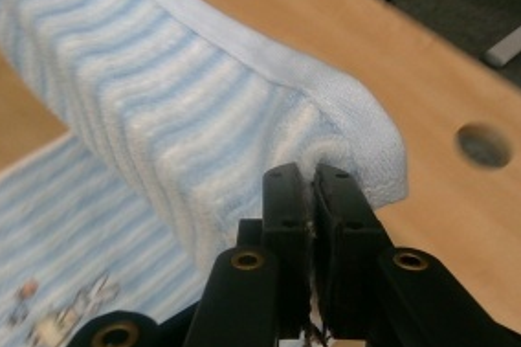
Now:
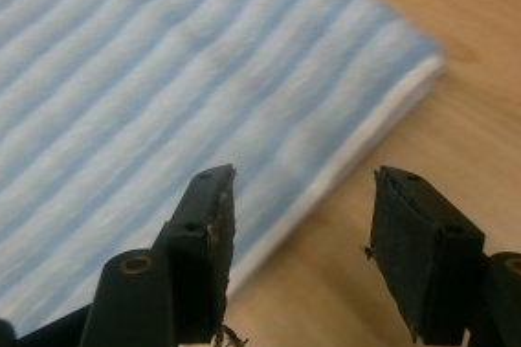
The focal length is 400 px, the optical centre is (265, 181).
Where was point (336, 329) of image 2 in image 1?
out of view
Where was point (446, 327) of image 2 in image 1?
on the gripper
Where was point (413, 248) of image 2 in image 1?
on the gripper
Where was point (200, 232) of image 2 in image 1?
on the gripper
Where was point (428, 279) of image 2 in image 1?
on the gripper
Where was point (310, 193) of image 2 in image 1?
out of view
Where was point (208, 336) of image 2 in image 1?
on the gripper
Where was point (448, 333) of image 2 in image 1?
on the gripper
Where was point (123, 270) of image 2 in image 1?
on the gripper
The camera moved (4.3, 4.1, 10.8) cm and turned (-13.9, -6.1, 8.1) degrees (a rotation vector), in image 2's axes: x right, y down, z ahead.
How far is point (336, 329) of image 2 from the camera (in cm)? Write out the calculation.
Same point in image 1: out of view, so can't triangulate
Depth by eye ~ 14.4 cm
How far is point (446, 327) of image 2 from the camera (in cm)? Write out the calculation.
Same point in image 1: it moves with the camera, so can't triangulate
Depth by eye ~ 7.5 cm
